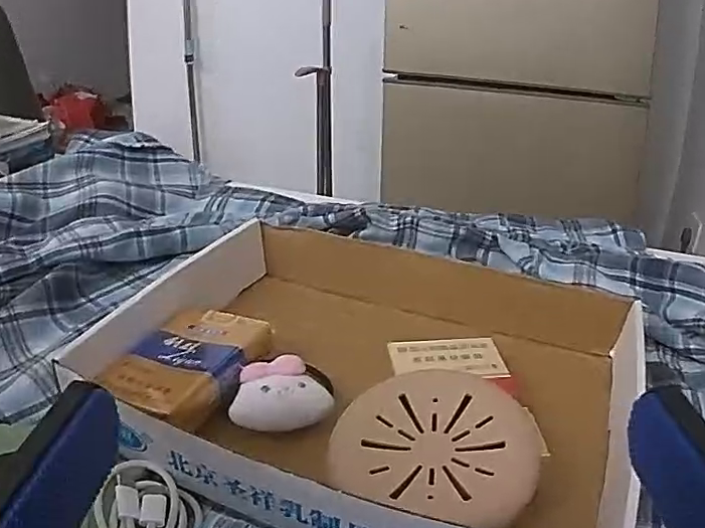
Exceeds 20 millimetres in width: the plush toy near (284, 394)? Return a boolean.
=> true
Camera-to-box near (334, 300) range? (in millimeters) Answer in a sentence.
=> The camera is separated from the box near (334, 300) by 381 millimetres.
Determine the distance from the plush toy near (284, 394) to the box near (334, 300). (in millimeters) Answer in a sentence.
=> The segment joining the plush toy near (284, 394) and the box near (334, 300) has a length of 123 millimetres.
